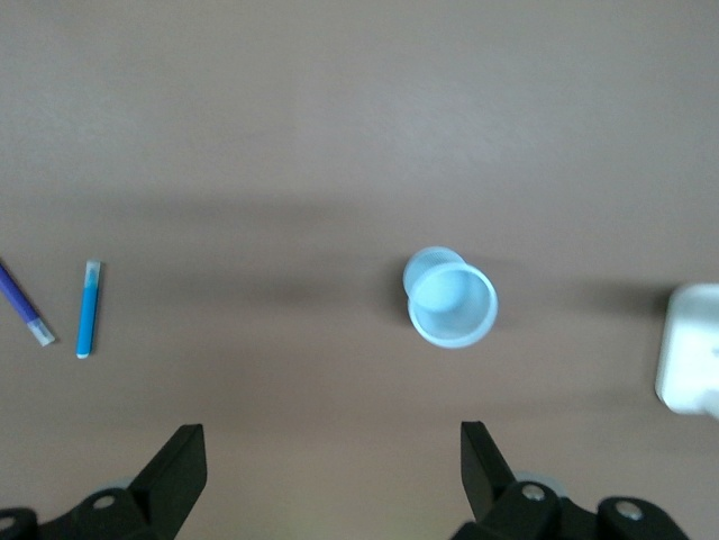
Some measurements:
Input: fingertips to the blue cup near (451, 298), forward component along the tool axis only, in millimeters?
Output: approx. 381 millimeters
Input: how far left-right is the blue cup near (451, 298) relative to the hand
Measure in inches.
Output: right: 4.9 inches
